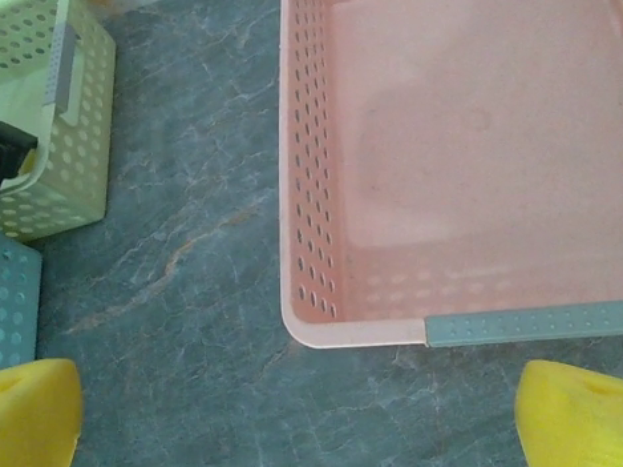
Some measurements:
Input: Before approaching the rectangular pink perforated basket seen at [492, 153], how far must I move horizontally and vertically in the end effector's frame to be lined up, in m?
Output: Right 0.122m, down 0.049m.
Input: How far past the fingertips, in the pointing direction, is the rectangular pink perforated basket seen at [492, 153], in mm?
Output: Roughly 234mm.
